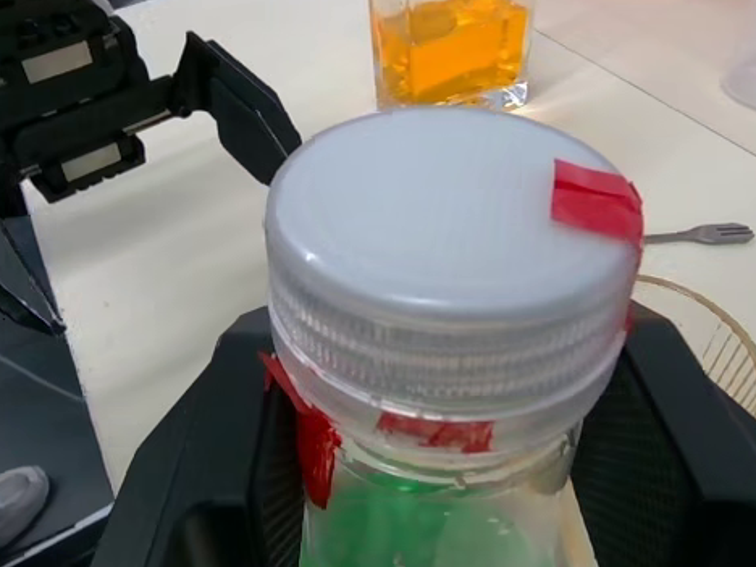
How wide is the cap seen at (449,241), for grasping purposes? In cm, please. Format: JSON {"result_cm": 3.4}
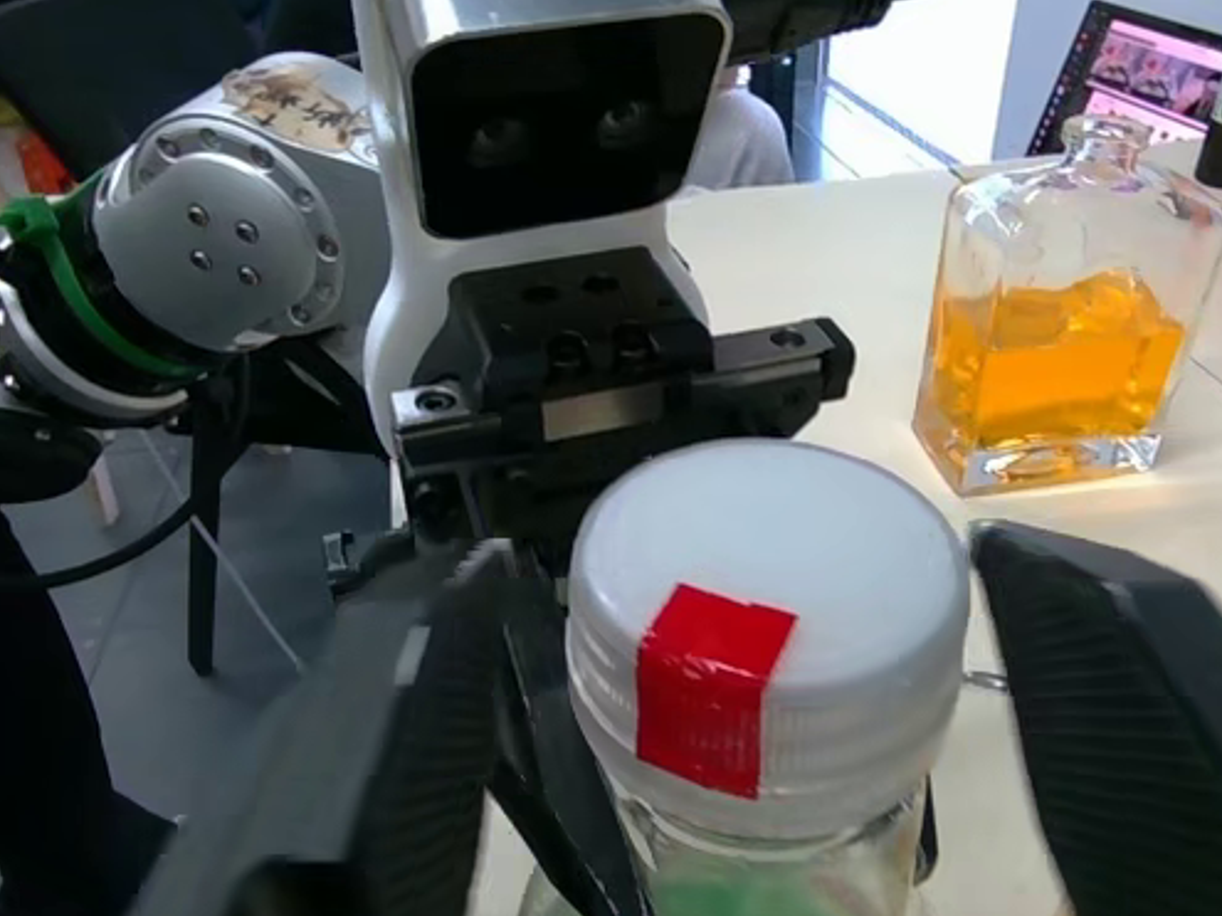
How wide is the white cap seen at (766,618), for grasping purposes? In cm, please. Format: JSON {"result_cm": 3.3}
